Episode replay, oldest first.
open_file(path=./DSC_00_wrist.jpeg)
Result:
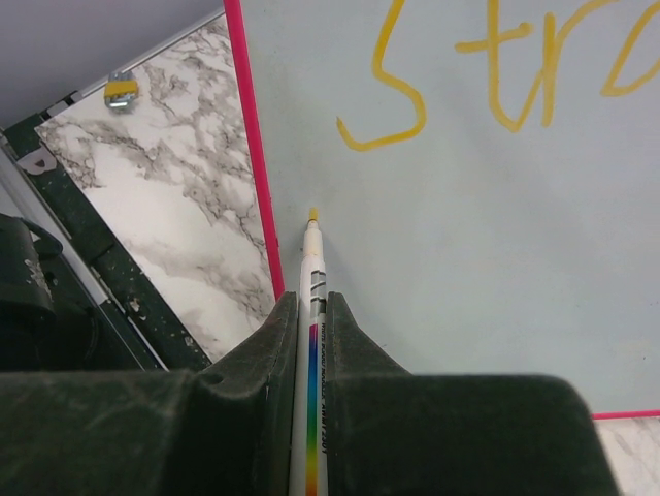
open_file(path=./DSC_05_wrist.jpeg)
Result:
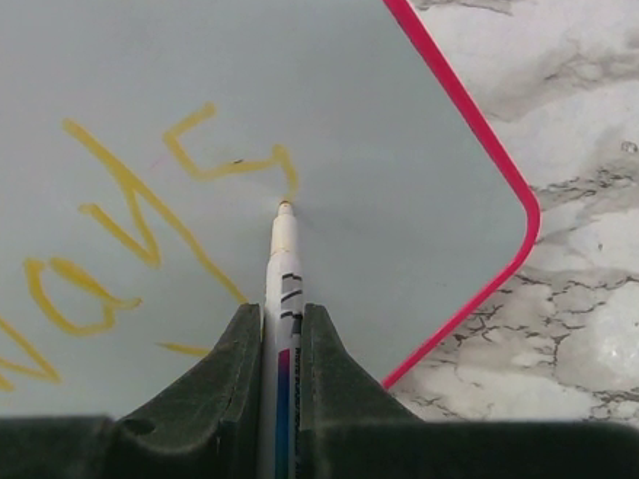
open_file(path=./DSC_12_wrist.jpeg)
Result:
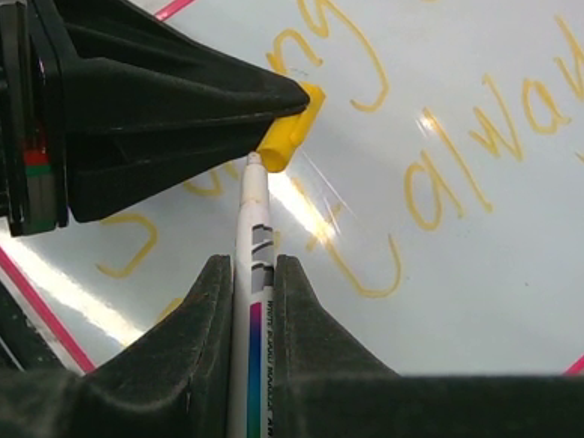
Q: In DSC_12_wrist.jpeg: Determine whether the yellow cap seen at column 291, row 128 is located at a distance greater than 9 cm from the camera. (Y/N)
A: Y
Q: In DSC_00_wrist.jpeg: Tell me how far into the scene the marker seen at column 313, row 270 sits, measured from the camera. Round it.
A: approximately 15 cm
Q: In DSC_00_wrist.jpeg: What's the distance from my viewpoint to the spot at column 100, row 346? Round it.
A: approximately 32 cm
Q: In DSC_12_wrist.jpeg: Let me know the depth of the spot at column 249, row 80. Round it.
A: approximately 20 cm
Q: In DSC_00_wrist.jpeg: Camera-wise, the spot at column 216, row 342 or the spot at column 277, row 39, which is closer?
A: the spot at column 277, row 39
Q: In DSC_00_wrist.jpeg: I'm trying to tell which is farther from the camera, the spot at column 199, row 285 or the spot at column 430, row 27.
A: the spot at column 199, row 285
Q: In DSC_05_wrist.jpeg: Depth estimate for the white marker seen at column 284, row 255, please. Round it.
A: approximately 16 cm
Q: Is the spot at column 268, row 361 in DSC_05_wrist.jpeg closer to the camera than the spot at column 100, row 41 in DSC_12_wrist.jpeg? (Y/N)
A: Y
